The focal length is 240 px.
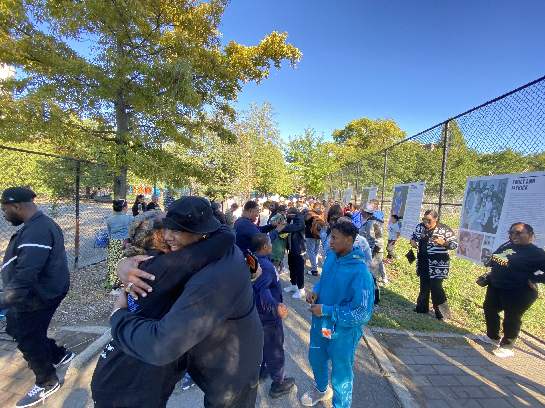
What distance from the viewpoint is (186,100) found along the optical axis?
13.4 feet

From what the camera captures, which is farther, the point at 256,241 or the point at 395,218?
the point at 395,218

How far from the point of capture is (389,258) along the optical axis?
773 centimetres

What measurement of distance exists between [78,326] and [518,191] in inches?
250

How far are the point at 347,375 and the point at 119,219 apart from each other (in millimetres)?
4560

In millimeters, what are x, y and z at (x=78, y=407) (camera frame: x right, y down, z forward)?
(-1804, 1899, 2270)

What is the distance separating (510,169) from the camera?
3.41 meters

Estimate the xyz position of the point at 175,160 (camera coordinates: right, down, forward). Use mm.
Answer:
(-2020, -910, 5078)

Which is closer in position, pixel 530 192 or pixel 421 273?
pixel 530 192

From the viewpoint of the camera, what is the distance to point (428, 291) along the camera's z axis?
170 inches

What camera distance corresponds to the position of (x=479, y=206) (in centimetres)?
374

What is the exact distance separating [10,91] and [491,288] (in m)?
7.43

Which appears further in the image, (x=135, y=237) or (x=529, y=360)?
(x=529, y=360)

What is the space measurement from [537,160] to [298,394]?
402cm

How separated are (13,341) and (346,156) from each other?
3204cm

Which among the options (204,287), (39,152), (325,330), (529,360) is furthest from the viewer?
(39,152)

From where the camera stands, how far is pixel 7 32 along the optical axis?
3211 mm

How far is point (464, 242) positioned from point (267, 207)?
452 centimetres

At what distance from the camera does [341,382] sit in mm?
2127

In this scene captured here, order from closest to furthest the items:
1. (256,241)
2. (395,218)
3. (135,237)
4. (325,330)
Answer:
(135,237)
(325,330)
(256,241)
(395,218)

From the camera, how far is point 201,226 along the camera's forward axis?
1338 millimetres

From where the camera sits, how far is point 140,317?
1.23 m

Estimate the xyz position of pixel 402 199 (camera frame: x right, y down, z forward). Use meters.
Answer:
(3.29, -0.12, 6.17)
